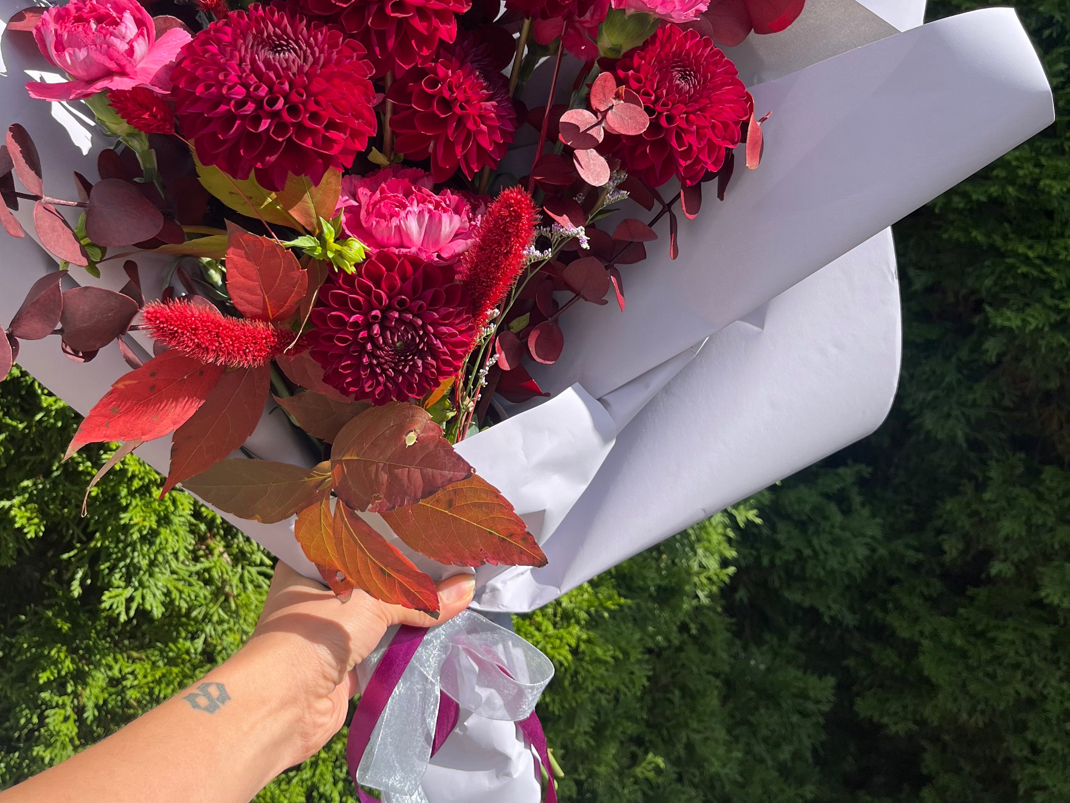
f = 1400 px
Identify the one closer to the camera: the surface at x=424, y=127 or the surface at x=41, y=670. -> The surface at x=424, y=127
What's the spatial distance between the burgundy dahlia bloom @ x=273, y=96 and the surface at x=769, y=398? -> 13.3 in
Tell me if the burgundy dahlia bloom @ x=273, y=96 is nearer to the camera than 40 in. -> Yes
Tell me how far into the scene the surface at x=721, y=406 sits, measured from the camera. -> 28.7 in
